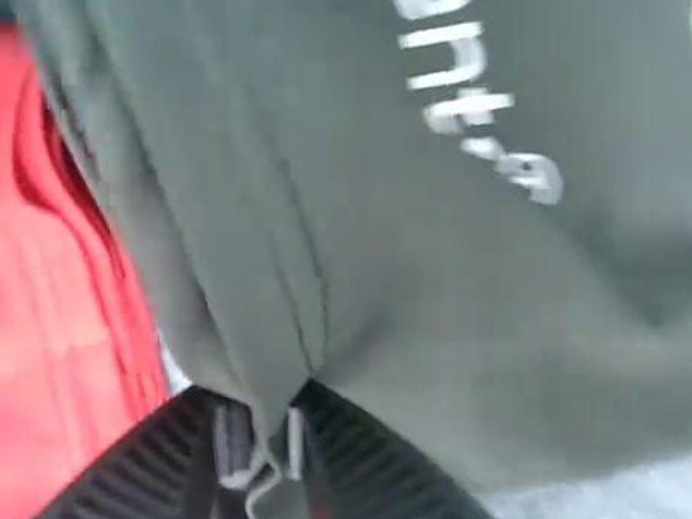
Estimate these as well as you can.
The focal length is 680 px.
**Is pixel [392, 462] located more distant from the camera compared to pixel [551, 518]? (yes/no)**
No

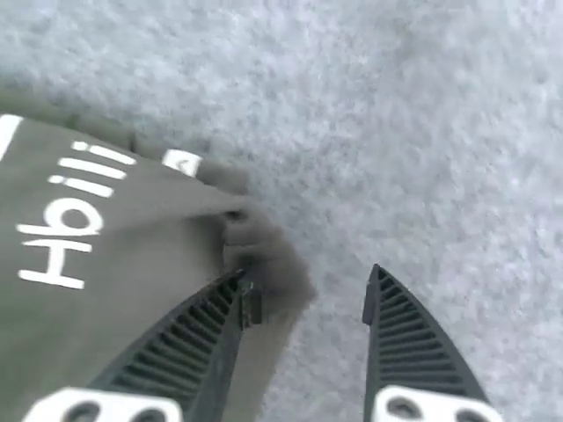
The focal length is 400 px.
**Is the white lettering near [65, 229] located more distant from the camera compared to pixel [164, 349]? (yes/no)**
Yes

